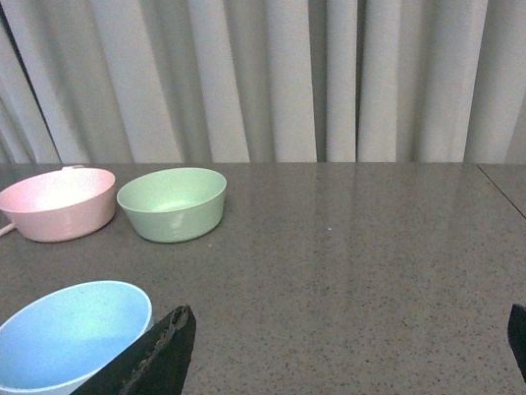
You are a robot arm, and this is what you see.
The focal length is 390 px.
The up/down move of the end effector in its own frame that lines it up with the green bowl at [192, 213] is 12.3 cm down.
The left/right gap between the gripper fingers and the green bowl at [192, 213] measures 13.1 cm to the left.
